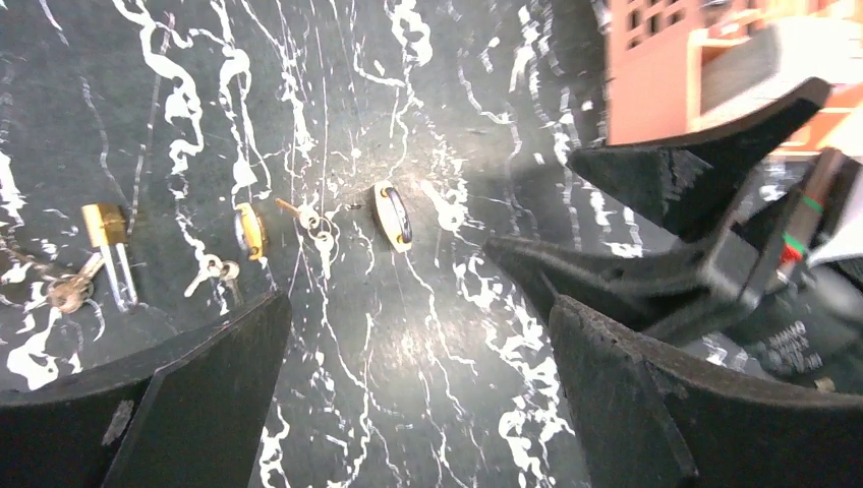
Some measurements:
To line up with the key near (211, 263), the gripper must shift left.
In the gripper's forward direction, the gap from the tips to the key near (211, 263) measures 10.6 centimetres.
